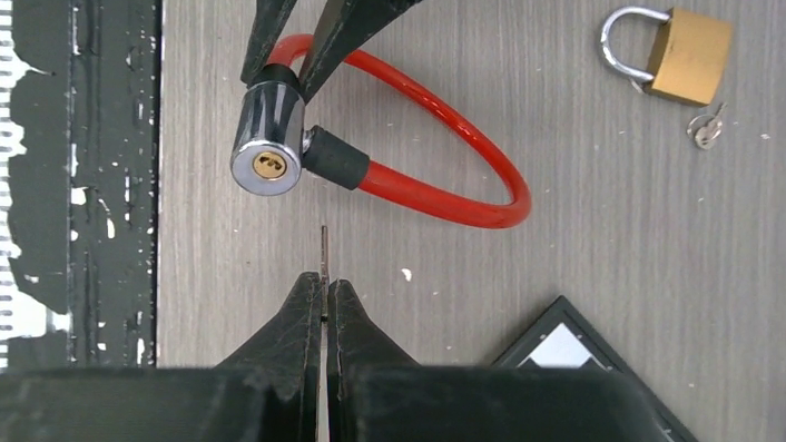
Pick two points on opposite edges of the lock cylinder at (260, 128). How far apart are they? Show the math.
Actual size ≈ 2.3 cm
Edge pixels: (238, 127), (303, 132)
Apparent size = sqrt((303 - 238)^2 + (132 - 127)^2) = 65 px
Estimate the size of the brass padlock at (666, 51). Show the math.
Actual size ≈ 9.9 cm
Edge pixels: (602, 32), (723, 68)
Apparent size = sqrt((723 - 602)^2 + (68 - 32)^2) = 126 px
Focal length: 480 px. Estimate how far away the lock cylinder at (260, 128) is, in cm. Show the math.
Distance from the camera = focal length * actual size / apparent size = 480 * 2.3 / 65 = 17.0 cm
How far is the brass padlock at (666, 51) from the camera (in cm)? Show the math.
Distance from the camera = focal length * actual size / apparent size = 480 * 9.9 / 126 = 37.7 cm
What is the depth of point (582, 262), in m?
0.39
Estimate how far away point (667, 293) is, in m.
0.39
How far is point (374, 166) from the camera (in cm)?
19.6
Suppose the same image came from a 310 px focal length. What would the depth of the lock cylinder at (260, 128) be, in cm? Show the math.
Distance from the camera = focal length * actual size / apparent size = 310 * 2.3 / 65 = 11.0 cm
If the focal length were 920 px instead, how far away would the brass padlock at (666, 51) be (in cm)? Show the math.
Distance from the camera = focal length * actual size / apparent size = 920 * 9.9 / 126 = 72.3 cm
